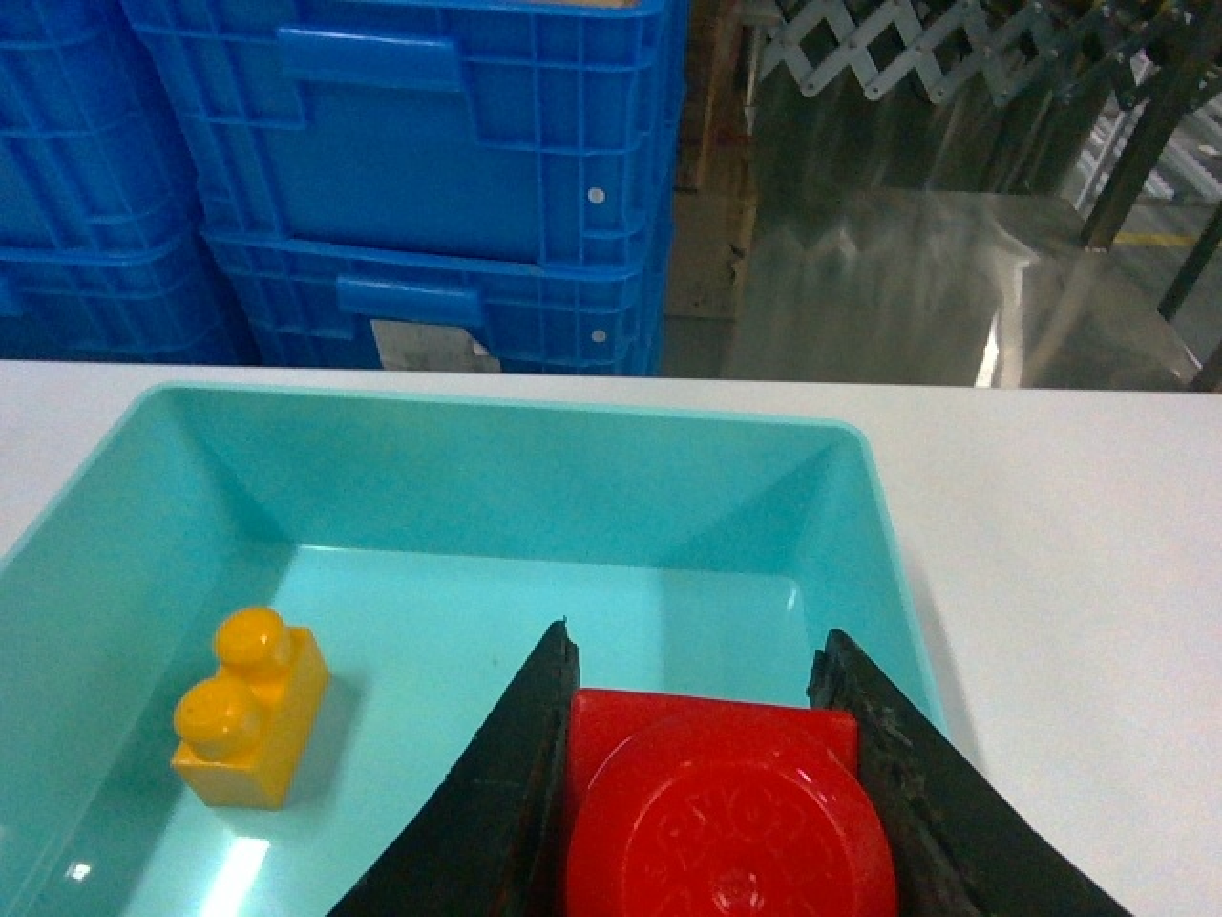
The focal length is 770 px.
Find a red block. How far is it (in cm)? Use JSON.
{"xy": [707, 807], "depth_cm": 6.6}
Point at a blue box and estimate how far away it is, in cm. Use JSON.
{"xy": [468, 128], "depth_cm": 45.4}
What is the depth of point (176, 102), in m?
0.471
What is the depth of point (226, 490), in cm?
36.5
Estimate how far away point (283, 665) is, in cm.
29.3
